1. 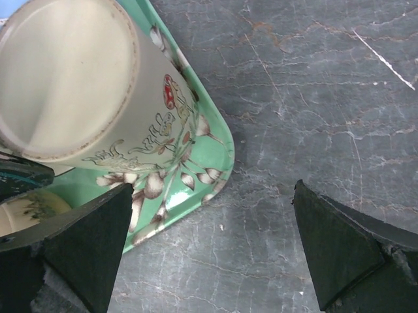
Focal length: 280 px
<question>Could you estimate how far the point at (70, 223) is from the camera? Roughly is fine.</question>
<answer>91 mm</answer>
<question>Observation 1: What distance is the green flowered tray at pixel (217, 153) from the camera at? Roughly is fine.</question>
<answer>241 mm</answer>
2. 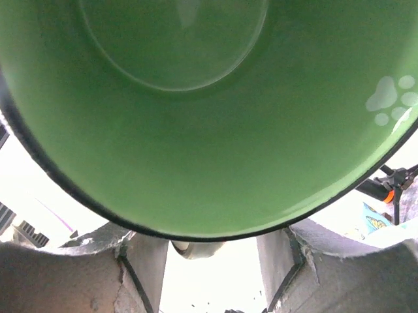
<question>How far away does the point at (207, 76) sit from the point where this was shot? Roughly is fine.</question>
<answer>136 mm</answer>
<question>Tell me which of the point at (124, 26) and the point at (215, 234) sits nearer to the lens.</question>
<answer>the point at (215, 234)</answer>
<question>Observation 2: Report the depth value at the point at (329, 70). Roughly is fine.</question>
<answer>100 mm</answer>
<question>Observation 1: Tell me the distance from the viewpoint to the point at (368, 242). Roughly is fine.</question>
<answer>76 mm</answer>
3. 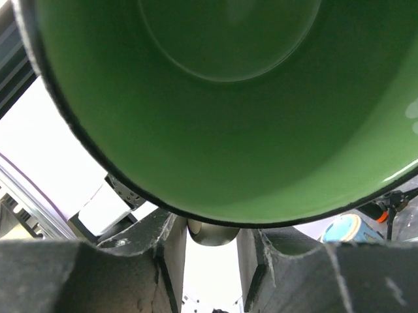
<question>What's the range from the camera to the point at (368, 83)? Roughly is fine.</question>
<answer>105 mm</answer>
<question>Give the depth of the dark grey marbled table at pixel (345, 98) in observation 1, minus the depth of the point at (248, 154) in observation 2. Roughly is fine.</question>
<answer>121 mm</answer>
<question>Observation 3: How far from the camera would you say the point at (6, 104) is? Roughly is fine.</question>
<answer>2180 mm</answer>
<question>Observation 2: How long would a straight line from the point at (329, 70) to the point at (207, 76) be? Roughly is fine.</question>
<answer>57 mm</answer>
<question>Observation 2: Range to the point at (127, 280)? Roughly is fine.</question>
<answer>73 mm</answer>
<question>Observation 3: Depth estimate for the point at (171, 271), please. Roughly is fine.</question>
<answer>78 mm</answer>
